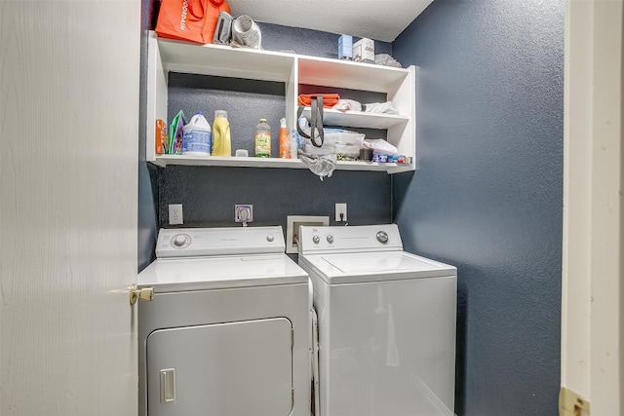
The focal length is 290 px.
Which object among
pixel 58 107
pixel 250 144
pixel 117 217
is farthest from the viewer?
pixel 250 144

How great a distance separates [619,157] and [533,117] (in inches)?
38.6

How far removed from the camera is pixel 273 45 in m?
2.04

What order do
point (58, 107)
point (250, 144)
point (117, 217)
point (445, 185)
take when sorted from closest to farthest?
1. point (58, 107)
2. point (117, 217)
3. point (445, 185)
4. point (250, 144)

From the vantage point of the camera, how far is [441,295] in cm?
151

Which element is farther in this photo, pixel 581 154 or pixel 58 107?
pixel 58 107

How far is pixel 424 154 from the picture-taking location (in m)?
1.89

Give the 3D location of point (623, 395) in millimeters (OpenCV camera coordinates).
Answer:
(403, 242, 382)

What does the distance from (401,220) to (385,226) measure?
12cm

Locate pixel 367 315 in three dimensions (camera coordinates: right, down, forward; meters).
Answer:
(0.26, 0.51, 1.41)

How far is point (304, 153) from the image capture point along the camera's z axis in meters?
1.79

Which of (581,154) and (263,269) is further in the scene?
(263,269)

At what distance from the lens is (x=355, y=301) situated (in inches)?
55.1

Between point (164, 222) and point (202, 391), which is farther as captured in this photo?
point (164, 222)

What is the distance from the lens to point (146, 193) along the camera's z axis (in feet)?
5.22

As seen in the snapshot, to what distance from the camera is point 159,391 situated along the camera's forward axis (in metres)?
1.23

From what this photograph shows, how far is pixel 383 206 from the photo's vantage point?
2287 mm

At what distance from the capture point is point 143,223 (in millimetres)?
1516

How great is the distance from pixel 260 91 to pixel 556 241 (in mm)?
1844

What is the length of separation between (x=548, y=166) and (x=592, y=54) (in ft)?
2.86

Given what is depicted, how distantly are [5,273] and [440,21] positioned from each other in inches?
83.9

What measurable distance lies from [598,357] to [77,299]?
898mm

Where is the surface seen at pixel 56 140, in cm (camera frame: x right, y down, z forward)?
(-46, -12, 53)
